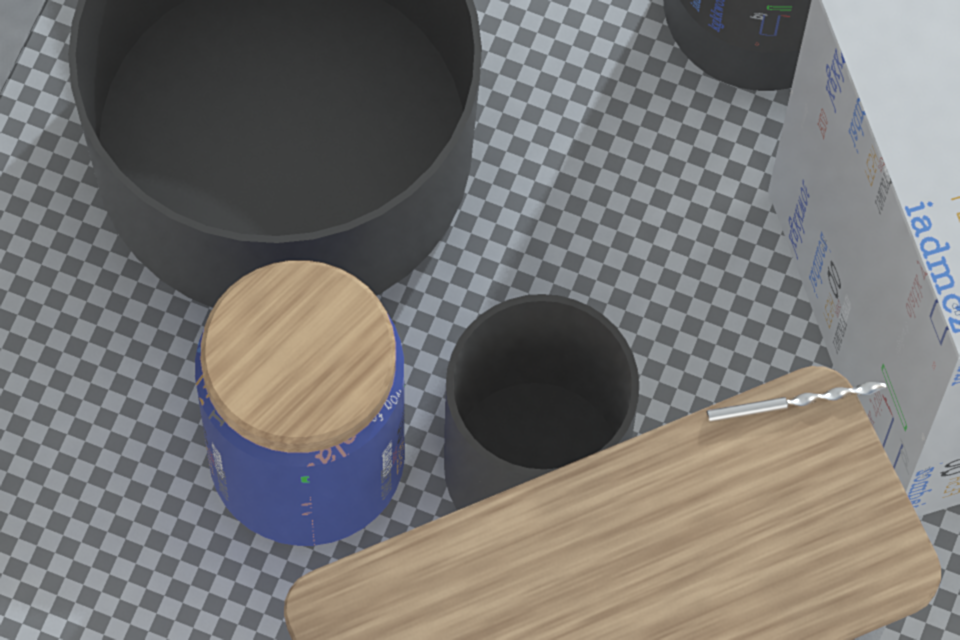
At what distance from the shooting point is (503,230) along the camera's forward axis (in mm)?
1622

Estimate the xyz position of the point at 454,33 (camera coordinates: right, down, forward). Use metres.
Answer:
(-0.011, -0.122, 1.605)

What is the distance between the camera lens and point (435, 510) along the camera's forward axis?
1.577 metres

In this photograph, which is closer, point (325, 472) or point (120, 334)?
point (325, 472)

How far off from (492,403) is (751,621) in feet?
1.002

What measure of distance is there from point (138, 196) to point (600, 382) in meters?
0.206

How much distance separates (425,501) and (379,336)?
0.134 m

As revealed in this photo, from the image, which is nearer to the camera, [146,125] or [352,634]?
[352,634]

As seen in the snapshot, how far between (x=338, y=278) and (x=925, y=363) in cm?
23.1

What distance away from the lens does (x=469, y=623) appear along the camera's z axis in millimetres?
1304

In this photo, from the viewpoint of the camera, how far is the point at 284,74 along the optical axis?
1.642 m

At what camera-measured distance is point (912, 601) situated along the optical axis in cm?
131.0

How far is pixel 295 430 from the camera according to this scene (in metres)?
1.451

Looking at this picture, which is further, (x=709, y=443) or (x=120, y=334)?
(x=120, y=334)

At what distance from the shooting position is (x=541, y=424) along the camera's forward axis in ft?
5.207

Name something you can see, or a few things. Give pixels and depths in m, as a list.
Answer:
- mug (534, 394): 1.592 m

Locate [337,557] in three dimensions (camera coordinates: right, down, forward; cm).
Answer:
(-5.9, 9.9, 156.9)

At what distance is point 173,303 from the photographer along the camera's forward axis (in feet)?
5.275
